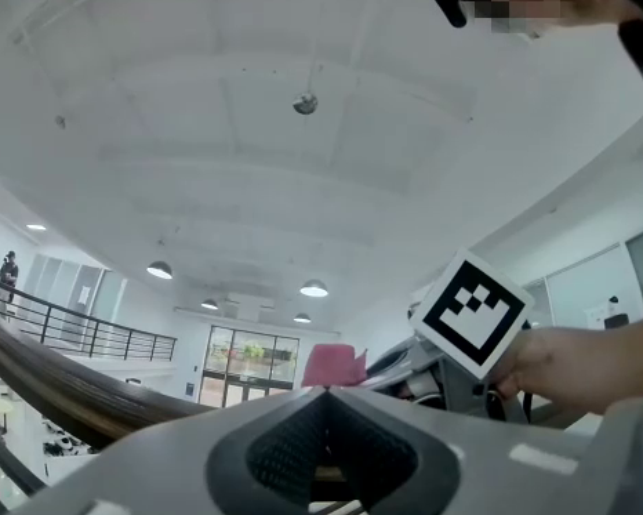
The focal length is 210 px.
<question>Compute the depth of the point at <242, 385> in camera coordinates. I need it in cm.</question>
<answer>562.5</answer>
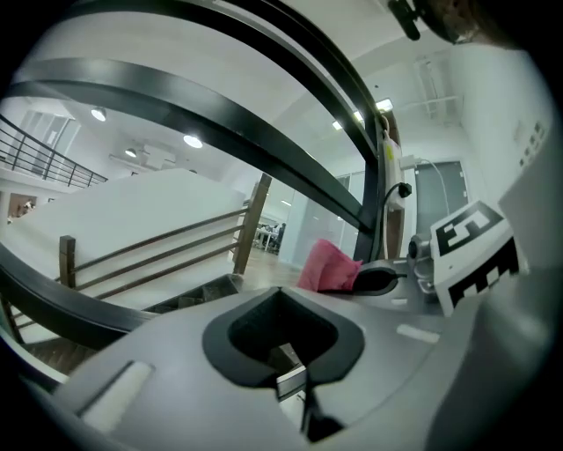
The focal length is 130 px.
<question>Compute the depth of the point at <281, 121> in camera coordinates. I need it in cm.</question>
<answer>149.0</answer>
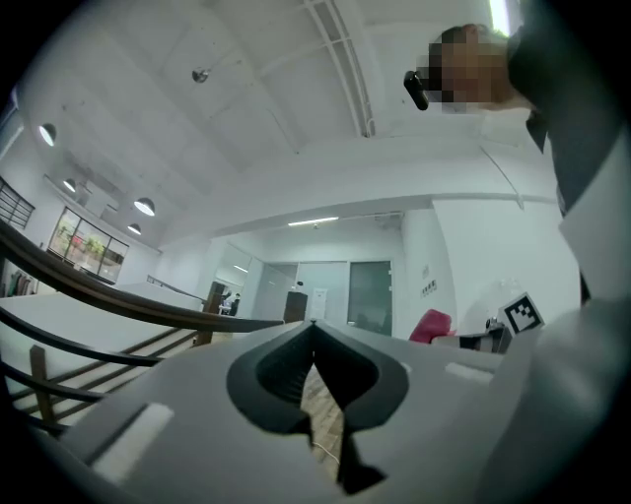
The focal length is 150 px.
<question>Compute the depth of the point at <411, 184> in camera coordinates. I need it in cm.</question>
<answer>115.8</answer>
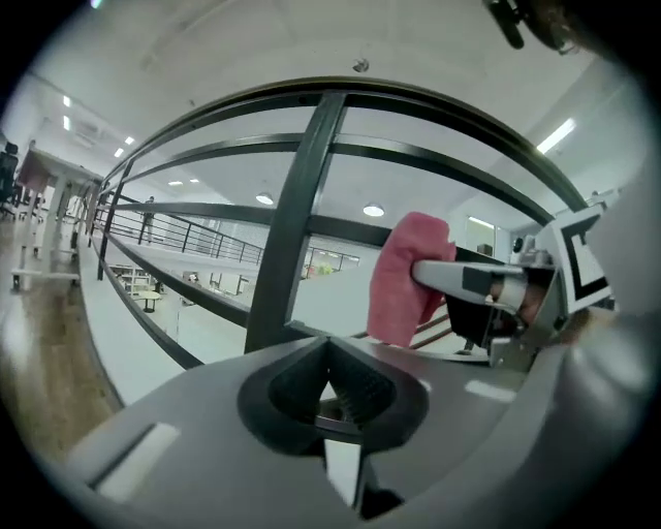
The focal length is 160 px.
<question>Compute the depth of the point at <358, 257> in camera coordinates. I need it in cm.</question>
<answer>700.4</answer>
